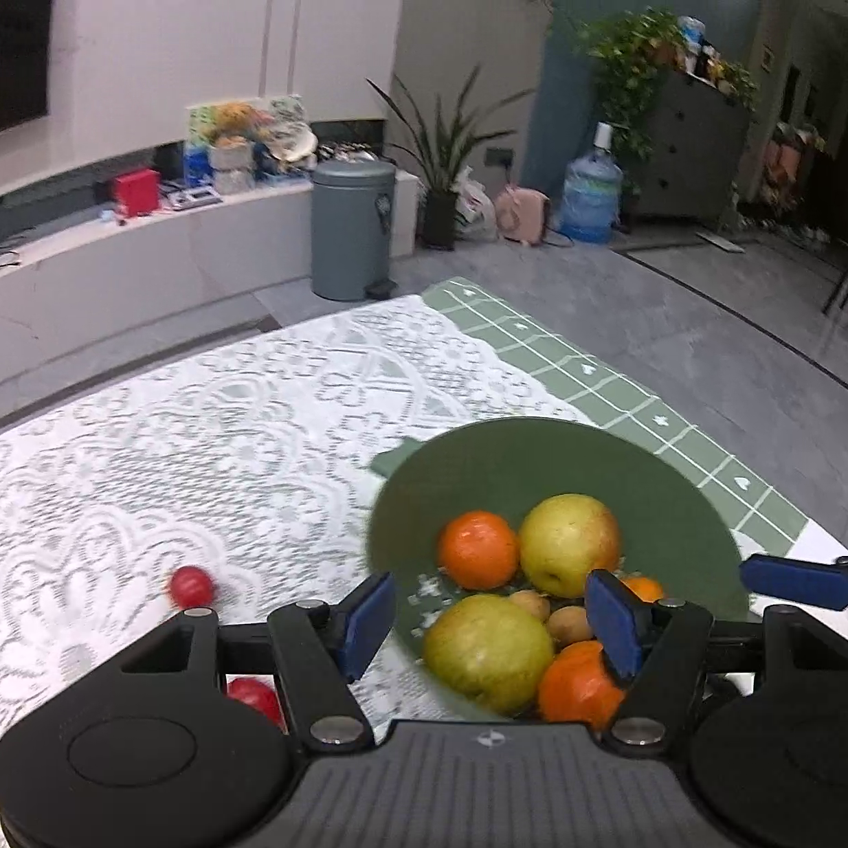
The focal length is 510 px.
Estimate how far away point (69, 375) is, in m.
1.036
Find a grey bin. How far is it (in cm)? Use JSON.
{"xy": [355, 194], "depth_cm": 124.1}
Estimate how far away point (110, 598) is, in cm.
25.5
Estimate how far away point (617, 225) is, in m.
2.453
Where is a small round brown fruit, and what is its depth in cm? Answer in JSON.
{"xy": [569, 625], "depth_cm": 27.5}
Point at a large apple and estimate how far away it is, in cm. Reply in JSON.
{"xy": [569, 534], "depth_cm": 28.4}
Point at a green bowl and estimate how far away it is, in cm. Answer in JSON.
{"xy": [500, 466], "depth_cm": 31.7}
